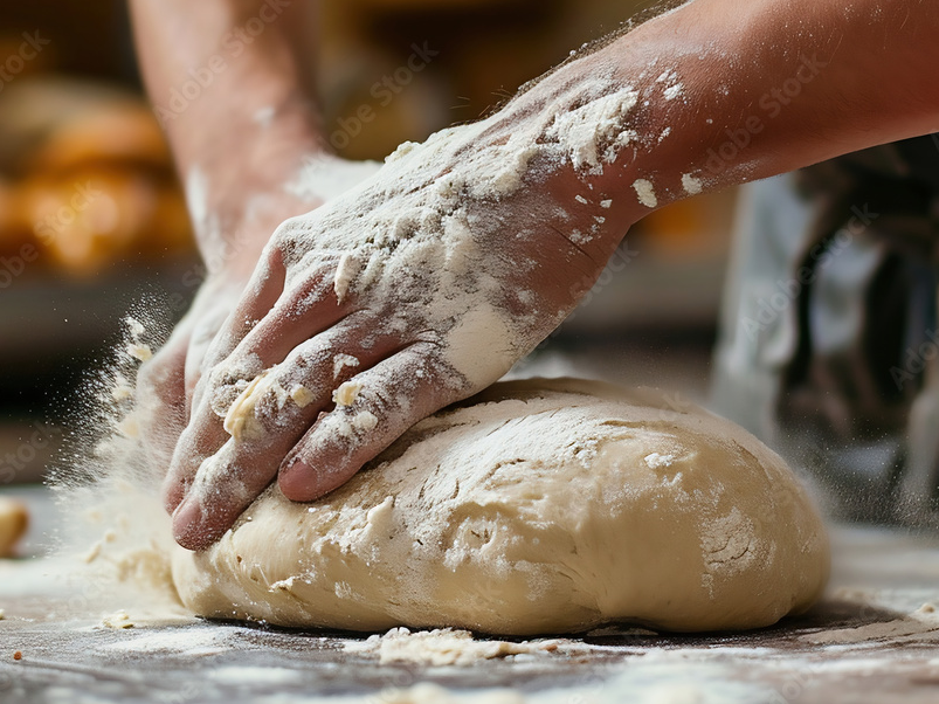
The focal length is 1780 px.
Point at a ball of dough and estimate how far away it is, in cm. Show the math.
Position in the image: (533, 524)
Endpoints: (173, 557), (809, 501)
Apparent span = √((809 − 173)² + (557 − 501)²) = 638 px
Real span ≈ 19.5 cm
Depth = focal length × real span / apparent span = 1780 × 19.5 / 638 = 54.4 cm
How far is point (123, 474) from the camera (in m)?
0.628
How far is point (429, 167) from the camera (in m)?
0.562
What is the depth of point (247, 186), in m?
0.661
